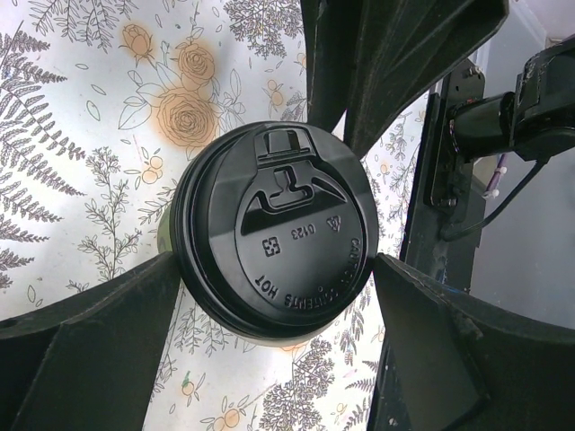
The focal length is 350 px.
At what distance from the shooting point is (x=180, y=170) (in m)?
0.23

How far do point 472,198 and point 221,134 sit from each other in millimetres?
328

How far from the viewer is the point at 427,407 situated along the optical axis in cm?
9.7

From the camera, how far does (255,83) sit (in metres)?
0.27

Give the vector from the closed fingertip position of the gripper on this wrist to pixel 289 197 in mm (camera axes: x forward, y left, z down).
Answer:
(-16, -5, -26)

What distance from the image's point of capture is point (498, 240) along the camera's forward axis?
18.10 inches

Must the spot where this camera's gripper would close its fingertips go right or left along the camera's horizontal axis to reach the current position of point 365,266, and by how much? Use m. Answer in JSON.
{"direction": "right", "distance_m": 0.037}

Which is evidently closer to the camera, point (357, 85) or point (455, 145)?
point (357, 85)

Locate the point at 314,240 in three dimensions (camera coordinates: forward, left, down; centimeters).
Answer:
(13.5, -1.3, 0.8)

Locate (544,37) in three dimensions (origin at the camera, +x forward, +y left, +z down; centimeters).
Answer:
(56.6, -42.9, -29.5)

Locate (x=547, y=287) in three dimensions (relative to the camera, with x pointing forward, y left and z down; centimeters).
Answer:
(53.9, -41.4, 10.7)

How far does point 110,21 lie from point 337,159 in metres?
0.18

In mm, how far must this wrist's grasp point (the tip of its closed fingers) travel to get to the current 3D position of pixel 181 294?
109

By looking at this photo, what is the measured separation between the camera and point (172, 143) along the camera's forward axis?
23.3 centimetres

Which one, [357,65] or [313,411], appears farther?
[313,411]

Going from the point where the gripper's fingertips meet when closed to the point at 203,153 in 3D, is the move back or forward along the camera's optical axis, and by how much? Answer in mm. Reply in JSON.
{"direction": "back", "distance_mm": 19}

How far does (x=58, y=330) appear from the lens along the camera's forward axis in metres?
0.07

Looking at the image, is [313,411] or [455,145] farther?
[455,145]

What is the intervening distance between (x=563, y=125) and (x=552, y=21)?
1.320 ft

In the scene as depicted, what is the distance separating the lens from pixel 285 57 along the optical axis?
0.29m

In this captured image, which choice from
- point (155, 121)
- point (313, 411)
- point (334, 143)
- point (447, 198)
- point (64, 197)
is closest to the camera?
point (334, 143)

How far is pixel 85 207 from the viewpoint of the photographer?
0.20 meters

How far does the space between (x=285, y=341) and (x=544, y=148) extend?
0.32 m

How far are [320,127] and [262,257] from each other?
0.07 metres

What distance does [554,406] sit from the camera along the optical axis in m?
0.06

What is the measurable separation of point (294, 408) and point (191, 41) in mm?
283

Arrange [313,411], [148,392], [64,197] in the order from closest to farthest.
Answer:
1. [148,392]
2. [64,197]
3. [313,411]
